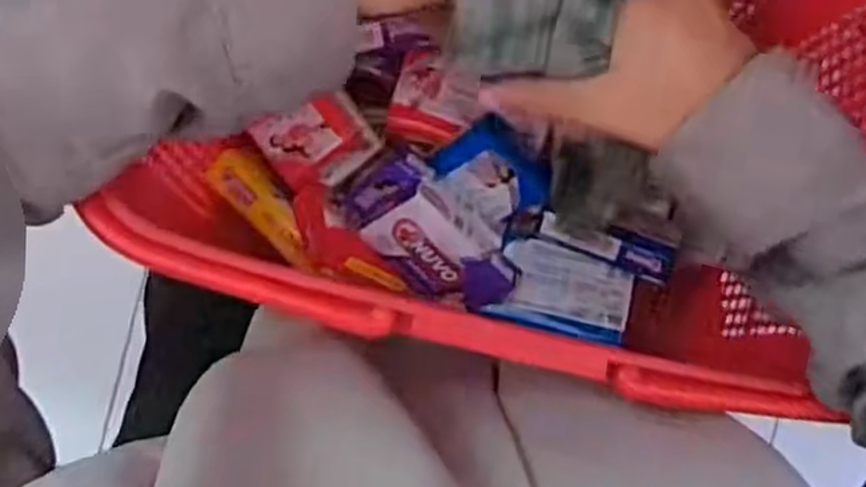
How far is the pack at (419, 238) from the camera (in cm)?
48.2
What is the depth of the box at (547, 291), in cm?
52.4
